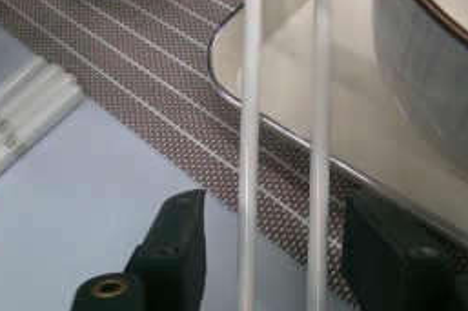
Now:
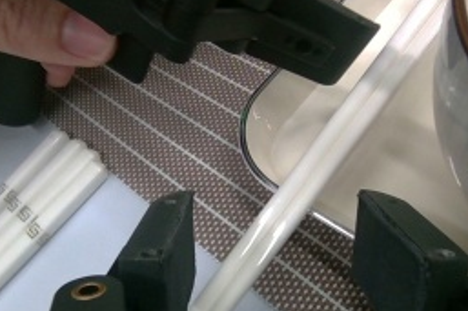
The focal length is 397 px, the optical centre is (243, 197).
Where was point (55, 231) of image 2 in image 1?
[33, 144]
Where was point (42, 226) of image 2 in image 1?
[20, 137]
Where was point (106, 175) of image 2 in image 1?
[83, 97]
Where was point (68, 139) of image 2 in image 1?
[46, 63]
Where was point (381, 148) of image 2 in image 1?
[335, 78]
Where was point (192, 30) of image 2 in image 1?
moved
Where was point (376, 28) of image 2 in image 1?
out of view
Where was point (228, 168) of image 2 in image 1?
[197, 93]
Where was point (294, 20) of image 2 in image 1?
out of view
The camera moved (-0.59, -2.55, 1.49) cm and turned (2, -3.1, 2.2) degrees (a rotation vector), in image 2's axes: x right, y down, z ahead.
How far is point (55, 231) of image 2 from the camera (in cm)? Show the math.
Same point in image 1: (33, 144)
Lens distortion: small
Corrected for the turn = (33, 144) rotated by (-2, 3.1, -2.2) degrees = (59, 167)
Disparity in y = 167 − 231 = -64 px
Pixels from centre = 167 − 197 = -30 px
Depth = (focal length × move down − pixels from centre × move ahead) ÷ disparity = (397 × (-2.55) − (-30) × 1.49) ÷ (-64) = (-1012.35 − (-44.7)) ÷ (-64) = -967.65 ÷ (-64) = 15.1 cm
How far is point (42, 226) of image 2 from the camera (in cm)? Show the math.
Same point in image 1: (20, 137)
Lens distortion: small
Corrected for the turn = (20, 137) rotated by (-2, 3.1, -2.2) degrees = (47, 160)
Disparity in y = 160 − 226 = -66 px
Pixels from centre = 160 − 197 = -37 px
Depth = (focal length × move down − pixels from centre × move ahead) ÷ disparity = (397 × (-2.55) − (-37) × 1.49) ÷ (-66) = (-1012.35 − (-55.13)) ÷ (-66) = -957.22 ÷ (-66) = 14.5 cm
